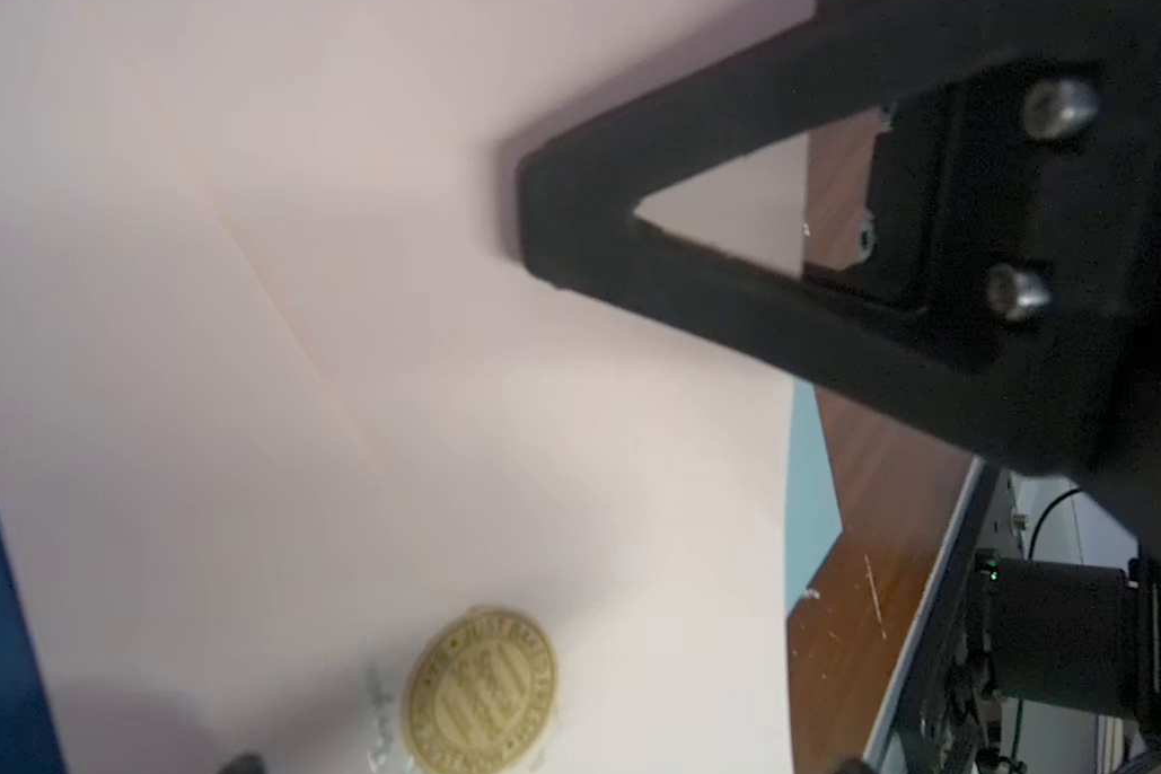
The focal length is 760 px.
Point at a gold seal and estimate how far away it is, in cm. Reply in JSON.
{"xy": [482, 680], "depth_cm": 13.6}
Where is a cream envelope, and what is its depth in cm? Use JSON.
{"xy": [226, 64], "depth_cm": 9.7}
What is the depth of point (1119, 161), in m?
0.084
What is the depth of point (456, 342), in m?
0.118
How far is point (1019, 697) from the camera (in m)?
0.359
